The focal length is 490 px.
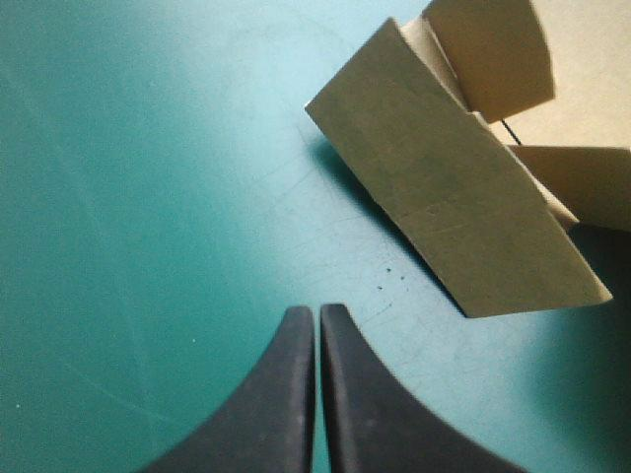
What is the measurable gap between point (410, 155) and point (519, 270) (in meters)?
0.089

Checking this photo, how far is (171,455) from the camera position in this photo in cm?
6.3

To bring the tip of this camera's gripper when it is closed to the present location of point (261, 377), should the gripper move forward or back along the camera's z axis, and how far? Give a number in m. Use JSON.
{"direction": "back", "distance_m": 0.036}

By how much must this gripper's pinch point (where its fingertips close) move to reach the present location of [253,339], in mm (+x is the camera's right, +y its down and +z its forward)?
(-40, 54, 207)

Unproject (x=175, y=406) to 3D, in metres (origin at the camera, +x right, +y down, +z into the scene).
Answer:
(-0.087, 0.125, 0.317)

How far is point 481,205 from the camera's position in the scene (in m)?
0.266

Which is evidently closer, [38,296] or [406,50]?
[406,50]

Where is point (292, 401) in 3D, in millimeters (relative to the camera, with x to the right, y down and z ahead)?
(-3, 29, 76)

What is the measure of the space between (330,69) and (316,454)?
27.2 centimetres

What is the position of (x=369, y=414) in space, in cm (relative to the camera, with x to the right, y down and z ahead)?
(0.8, 3.0, 7.2)

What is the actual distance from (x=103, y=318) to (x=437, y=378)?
0.226 metres

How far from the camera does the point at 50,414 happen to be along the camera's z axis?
1.037 ft

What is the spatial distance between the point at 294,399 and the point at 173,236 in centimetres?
28.4

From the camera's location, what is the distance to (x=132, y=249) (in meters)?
0.342

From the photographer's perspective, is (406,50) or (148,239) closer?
(406,50)

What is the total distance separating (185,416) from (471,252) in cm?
20.8

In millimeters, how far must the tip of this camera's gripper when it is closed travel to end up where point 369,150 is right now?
195

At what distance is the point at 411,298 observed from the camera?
333mm

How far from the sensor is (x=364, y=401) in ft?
0.247

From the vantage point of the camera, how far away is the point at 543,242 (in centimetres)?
25.3

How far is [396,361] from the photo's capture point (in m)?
0.323

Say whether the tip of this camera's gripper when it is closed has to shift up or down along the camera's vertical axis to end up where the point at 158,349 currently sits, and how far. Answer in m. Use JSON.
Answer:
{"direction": "down", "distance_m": 0.059}

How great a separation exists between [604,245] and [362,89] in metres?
0.209

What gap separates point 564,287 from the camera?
259mm
